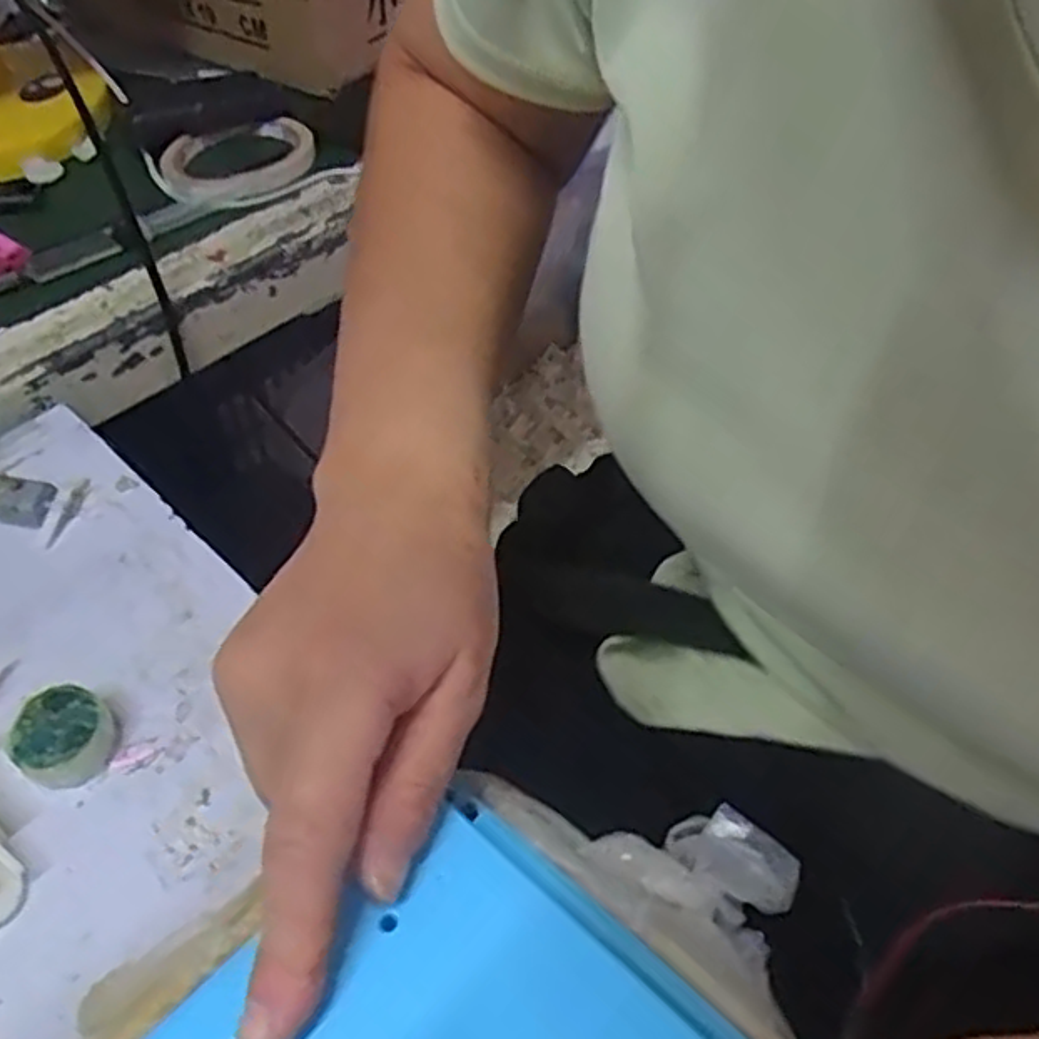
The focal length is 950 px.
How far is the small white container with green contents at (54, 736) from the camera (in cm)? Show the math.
Edge pixels: (6, 737), (117, 737)
True size ≈ 3.9 cm
Apparent size = 117 − 6 = 111 px
Distance = focal length × true size / apparent size = 950 × 3.9 / 111 = 33.4 cm
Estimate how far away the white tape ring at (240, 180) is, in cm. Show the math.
Edge pixels: (160, 180), (315, 151)
True size ≈ 10.2 cm
Apparent size = √((315 − 160)² + (180 − 151)²) = 158 px
Distance = focal length × true size / apparent size = 950 × 10.2 / 158 = 61.3 cm
